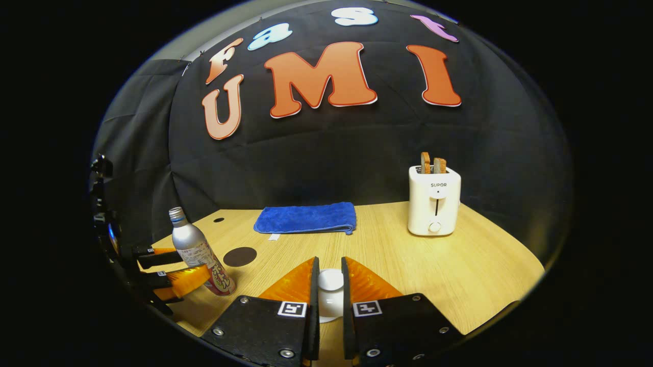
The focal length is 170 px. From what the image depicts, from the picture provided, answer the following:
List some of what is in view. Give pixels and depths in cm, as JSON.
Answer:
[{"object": "white teacup lid", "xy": [330, 285], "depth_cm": 10.8}, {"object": "white toaster", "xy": [434, 201], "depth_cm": 29.5}, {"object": "blue towel", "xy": [306, 217], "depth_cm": 53.2}, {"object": "bottle", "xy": [196, 252], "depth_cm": 16.6}, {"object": "dark round coaster", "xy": [240, 256], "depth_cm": 34.2}]

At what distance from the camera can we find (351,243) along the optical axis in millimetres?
374

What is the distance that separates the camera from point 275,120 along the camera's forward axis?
1.717 feet

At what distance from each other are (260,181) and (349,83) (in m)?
0.542

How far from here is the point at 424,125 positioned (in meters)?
0.432

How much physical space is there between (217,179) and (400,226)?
82.3 cm

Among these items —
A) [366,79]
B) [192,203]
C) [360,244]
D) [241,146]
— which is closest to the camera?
[360,244]

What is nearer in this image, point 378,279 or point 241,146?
point 378,279

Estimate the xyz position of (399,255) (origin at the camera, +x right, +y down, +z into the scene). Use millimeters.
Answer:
(151, 159, 288)

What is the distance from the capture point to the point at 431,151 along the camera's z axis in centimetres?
46.4

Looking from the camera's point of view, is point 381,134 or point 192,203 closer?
point 381,134

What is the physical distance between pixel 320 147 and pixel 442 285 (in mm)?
548

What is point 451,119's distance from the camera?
389 millimetres

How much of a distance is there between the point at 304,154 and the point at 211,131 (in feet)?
1.601

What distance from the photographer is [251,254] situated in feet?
1.165

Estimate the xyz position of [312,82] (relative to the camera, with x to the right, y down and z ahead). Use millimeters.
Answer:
(-49, -404, 442)

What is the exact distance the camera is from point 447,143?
433 millimetres

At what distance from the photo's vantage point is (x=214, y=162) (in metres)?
0.650
